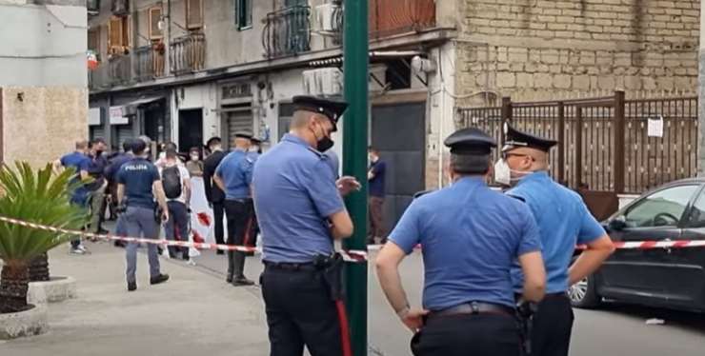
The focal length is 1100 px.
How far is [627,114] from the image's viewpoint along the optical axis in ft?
55.8

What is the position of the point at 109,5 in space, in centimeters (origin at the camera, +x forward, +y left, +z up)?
(3444, 765, 543)

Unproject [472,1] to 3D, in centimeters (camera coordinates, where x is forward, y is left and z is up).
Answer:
(1934, -211, 312)

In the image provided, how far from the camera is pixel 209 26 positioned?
28.2 metres

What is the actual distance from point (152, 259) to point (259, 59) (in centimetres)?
1347

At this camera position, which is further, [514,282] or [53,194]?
[53,194]

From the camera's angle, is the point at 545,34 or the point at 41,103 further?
the point at 545,34

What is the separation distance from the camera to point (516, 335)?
4.48m

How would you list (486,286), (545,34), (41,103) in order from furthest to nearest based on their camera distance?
(545,34) → (41,103) → (486,286)

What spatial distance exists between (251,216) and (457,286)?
7.98 metres

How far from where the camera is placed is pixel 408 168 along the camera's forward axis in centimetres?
2062

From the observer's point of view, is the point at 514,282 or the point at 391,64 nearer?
the point at 514,282

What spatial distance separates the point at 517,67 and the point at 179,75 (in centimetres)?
1203

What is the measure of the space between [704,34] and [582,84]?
5126mm

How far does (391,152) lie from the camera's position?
21.2m

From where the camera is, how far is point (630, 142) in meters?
17.0

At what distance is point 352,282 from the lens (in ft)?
19.4

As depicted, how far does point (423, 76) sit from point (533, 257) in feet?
51.2

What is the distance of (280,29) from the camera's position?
2459cm

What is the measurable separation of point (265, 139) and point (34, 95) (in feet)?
30.1

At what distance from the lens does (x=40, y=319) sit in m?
9.26

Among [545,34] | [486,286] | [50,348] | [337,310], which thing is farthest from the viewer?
[545,34]

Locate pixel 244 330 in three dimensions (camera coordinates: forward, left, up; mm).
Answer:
(9641, 951, -1345)
